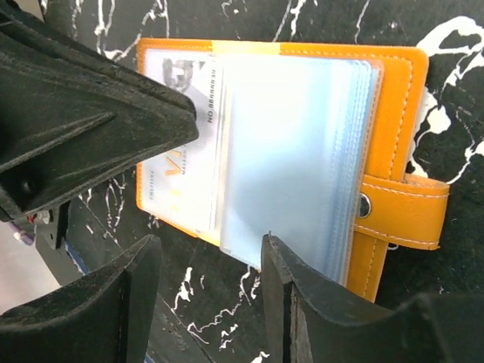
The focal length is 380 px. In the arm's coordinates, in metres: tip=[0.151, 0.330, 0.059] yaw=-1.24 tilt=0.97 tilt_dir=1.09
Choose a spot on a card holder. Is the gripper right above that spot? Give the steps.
Card holder: at (234, 186)
Where the gripper would land: (258, 226)
Gap right in the picture ≈ -0.015 m
Gap up in the picture ≈ 0.017 m
Picture right, in the arm's axes = (cos(yaw), sin(yaw)) = (cos(-1.24), sin(-1.24)) = (0.325, -0.946)
Picture up, in the arm's axes = (-sin(yaw), cos(yaw)) = (0.946, 0.325)
Move = gap right * picture right + gap up * picture up = -0.015 * (0.325, -0.946) + 0.017 * (0.946, 0.325) = (0.011, 0.020) m
New position = tip + move = (0.151, 0.330) + (0.011, 0.020) = (0.162, 0.350) m
Length of the move = sqrt(0.011^2 + 0.020^2) = 0.023 m
Lined up (within 0.02 m)? 0.023 >= 0.02, so no
